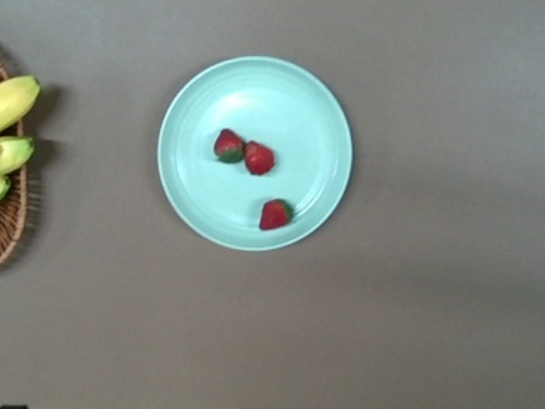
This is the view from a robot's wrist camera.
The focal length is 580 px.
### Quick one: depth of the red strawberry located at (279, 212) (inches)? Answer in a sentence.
Looking through the camera, the red strawberry located at (279, 212) is about 23.5 inches away.

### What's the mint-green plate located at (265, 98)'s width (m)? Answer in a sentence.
The width across the mint-green plate located at (265, 98) works out to 0.199 metres.

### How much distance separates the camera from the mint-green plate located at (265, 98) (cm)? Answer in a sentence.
Seen from the camera, the mint-green plate located at (265, 98) lies at a depth of 59.6 centimetres.

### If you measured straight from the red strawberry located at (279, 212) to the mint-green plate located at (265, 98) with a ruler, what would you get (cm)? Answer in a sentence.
The Euclidean distance from the red strawberry located at (279, 212) to the mint-green plate located at (265, 98) measures 11.9 centimetres.

